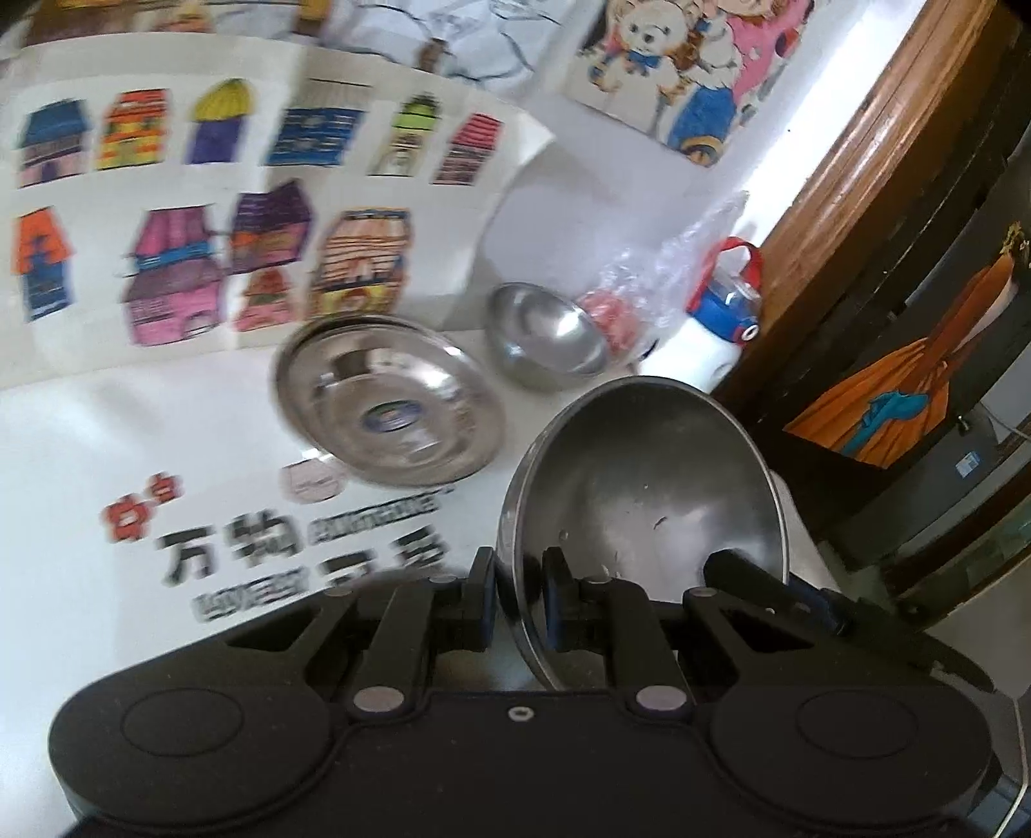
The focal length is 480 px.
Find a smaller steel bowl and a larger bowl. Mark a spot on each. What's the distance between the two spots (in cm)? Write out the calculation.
Smaller steel bowl: pixel (546, 341), depth ≈ 46.3 cm
Larger bowl: pixel (642, 478), depth ≈ 19.7 cm
Gap across the image ≈ 11.7 cm
Depth gap = 46.3 - 19.7 = 26.6 cm
Straight-line distance = sqrt(gap across the image^2 + depth gap^2) = sqrt(11.7^2 + 26.6^2) = 29.1 cm
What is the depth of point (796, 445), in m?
0.919
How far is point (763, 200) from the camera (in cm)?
49.7
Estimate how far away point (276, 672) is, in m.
0.060
